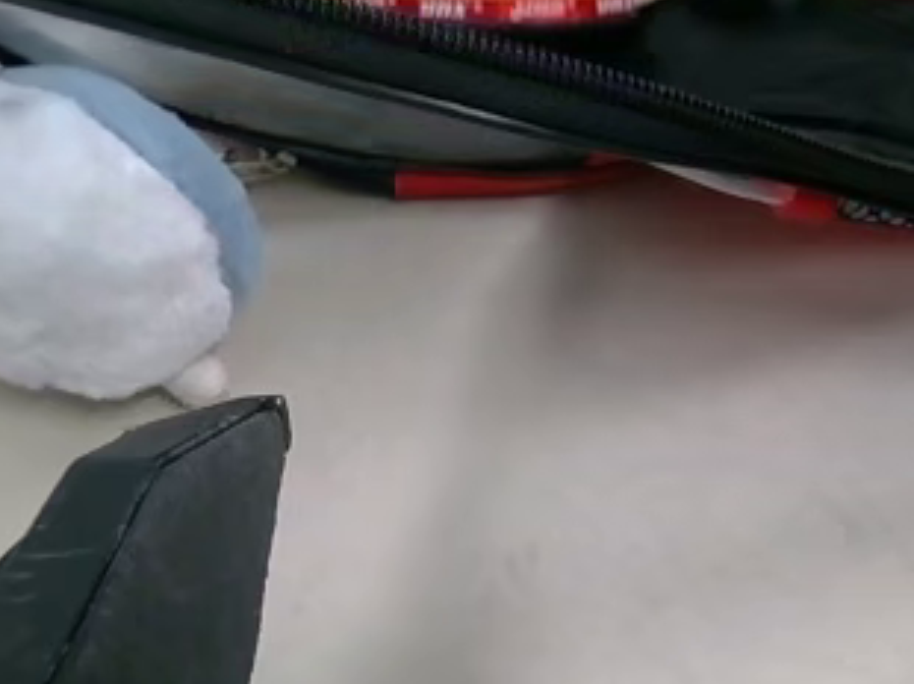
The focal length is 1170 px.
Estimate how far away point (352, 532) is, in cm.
21.9
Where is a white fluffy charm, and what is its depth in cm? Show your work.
Pixel: (60, 231)
Edges: (14, 380), (47, 70)
Span in the image = sqrt((47 - 14)**2 + (380 - 70)**2) = 312 px
True span ~ 5.8 cm
Distance = focal length * true span / span in the image = 1170 * 5.8 / 312 = 21.8 cm
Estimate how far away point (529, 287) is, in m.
0.258
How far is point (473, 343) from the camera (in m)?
0.248
